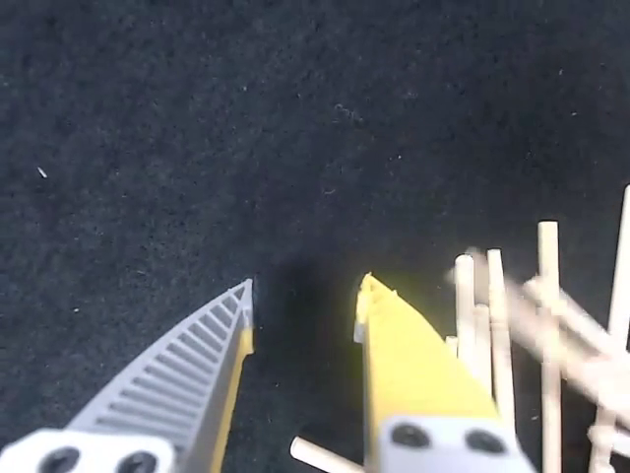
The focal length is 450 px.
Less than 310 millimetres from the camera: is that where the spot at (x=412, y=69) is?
yes

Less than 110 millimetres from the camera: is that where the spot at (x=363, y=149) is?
no

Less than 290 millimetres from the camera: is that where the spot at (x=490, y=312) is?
yes

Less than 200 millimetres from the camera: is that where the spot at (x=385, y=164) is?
yes

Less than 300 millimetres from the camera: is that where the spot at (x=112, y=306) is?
yes

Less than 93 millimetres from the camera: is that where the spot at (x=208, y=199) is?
no

